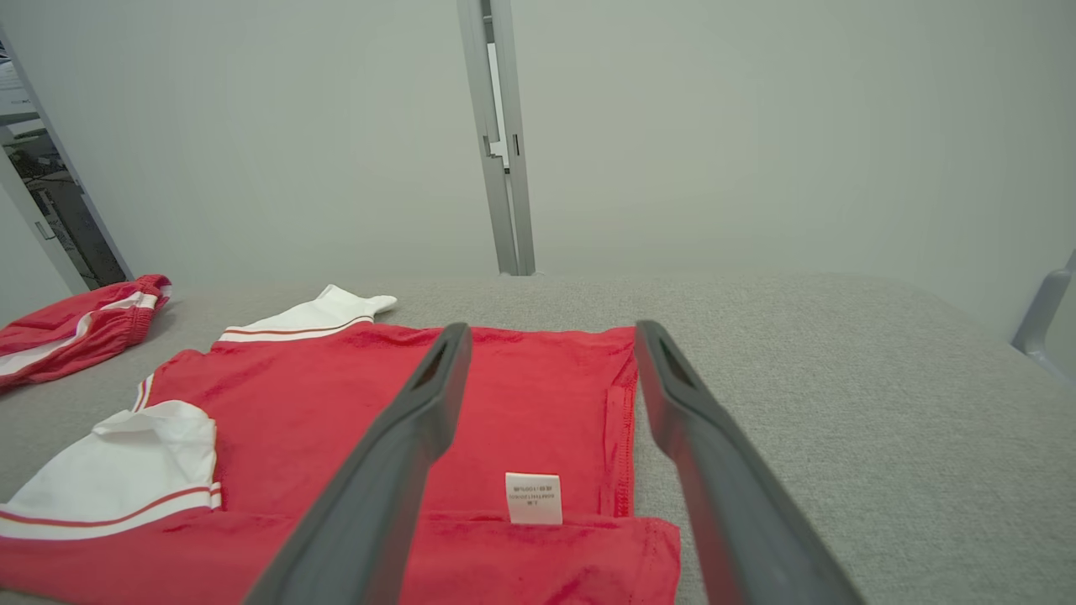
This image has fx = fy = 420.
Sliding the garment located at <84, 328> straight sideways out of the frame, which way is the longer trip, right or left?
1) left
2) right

2)

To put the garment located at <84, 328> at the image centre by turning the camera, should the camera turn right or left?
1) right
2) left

2)

